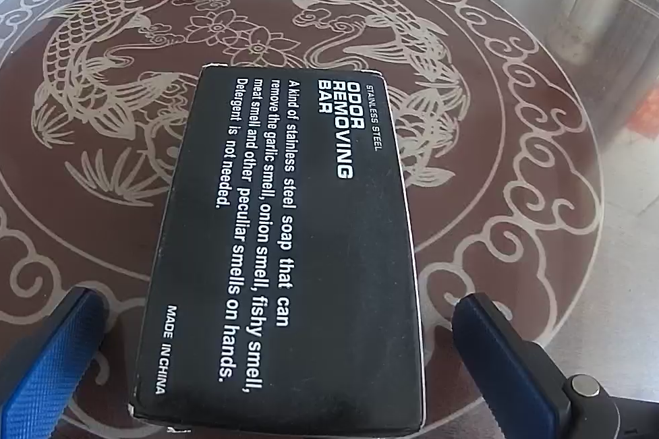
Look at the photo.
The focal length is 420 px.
1. Report the depth value at the black box. Report lengths in centimetres. Roughly is fine. Write numbers in words.
Eight centimetres
2. I need the width of the black box. Report lengths in centimetres. Roughly is fine. Write numbers in words.
Six centimetres
